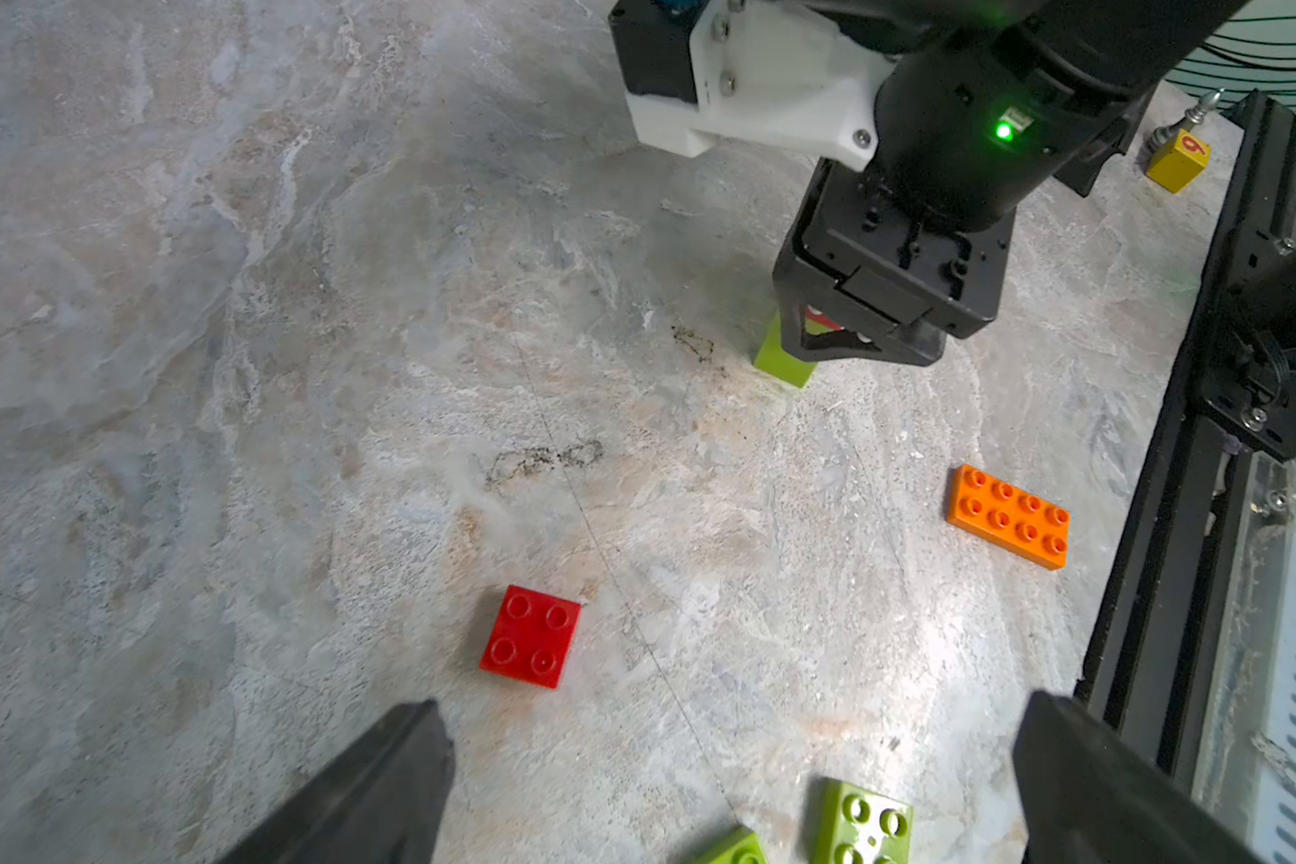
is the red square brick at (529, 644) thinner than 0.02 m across no
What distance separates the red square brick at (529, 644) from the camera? About 0.244 m.
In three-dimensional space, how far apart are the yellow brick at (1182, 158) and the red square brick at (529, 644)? Best guess: 0.564 m.
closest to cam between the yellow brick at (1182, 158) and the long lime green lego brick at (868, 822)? The long lime green lego brick, I think.
